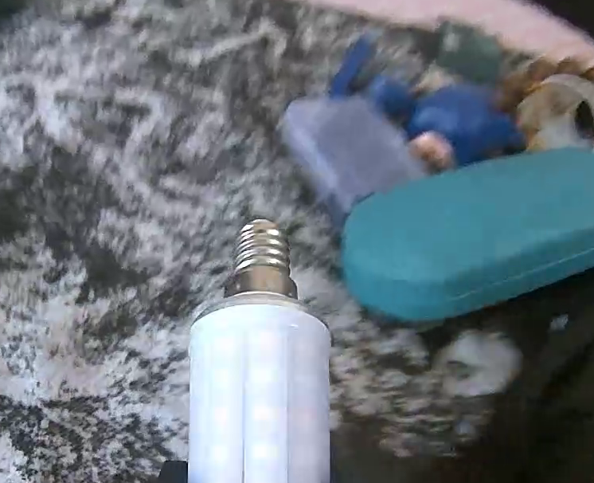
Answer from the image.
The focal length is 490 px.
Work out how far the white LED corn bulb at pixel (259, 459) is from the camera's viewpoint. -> 9.6 centimeters
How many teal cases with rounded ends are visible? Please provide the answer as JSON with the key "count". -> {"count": 1}
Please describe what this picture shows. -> The picture shows a white bulb with a metal screw base in front of a mottled grey and white surface, on which a teal case and several blue and other small objects are gathered.
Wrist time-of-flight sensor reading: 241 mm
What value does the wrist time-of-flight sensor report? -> The wrist time-of-flight sensor reports 241 mm.
